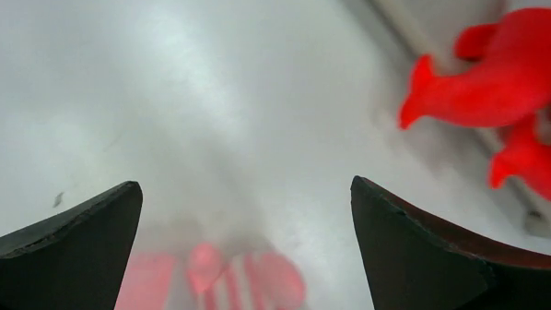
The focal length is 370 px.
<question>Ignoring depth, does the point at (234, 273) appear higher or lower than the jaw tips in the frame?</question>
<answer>Lower</answer>
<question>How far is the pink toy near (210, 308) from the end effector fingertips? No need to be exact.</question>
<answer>157 millimeters</answer>
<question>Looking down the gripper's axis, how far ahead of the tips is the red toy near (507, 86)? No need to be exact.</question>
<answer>104 millimeters</answer>
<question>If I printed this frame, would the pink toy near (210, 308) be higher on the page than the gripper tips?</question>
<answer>No</answer>
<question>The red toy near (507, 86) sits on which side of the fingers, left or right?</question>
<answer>Right</answer>
